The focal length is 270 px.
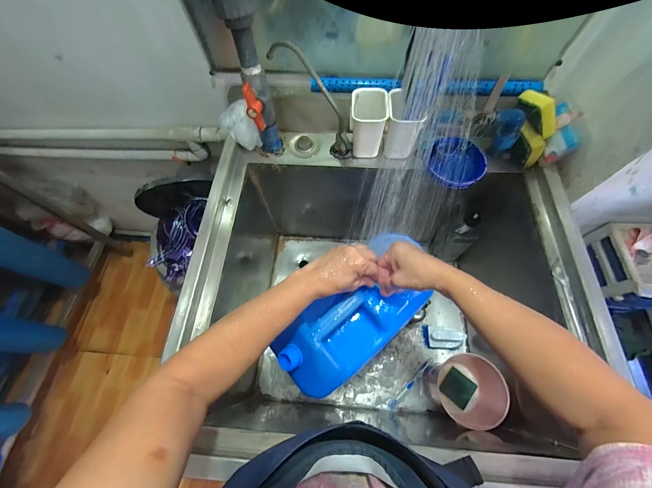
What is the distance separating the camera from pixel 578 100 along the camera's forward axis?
0.541 metres

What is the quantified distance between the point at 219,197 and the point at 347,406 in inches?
25.29

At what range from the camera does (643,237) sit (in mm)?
580

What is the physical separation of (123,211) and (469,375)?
1653 mm

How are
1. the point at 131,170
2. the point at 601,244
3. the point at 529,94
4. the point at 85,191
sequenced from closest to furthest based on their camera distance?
1. the point at 529,94
2. the point at 601,244
3. the point at 85,191
4. the point at 131,170

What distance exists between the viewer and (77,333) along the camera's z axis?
1.328 metres

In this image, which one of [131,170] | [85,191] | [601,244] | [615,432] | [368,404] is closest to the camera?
[615,432]

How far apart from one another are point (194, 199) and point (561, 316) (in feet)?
2.839

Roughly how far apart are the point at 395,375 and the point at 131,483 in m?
0.712

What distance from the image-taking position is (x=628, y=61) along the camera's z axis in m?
0.453

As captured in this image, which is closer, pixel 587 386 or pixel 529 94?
pixel 587 386

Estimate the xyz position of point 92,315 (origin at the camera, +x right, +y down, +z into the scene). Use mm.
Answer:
(-1174, 358, 1376)

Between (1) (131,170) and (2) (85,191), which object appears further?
(1) (131,170)

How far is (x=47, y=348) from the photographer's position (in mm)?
1006

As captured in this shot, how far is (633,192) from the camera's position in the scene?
20.08 inches

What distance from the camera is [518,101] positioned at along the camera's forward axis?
22.31 inches

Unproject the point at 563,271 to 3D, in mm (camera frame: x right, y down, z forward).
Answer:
(431, 50, 497)

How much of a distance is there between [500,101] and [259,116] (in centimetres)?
51.2

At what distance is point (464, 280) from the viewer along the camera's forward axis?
0.352m

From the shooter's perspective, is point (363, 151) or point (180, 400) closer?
point (180, 400)

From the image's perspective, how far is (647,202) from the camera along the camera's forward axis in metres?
0.535

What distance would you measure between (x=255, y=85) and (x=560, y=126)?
59.8 cm

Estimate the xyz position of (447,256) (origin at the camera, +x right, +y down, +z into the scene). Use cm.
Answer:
(39.2, 4.1, 88.4)
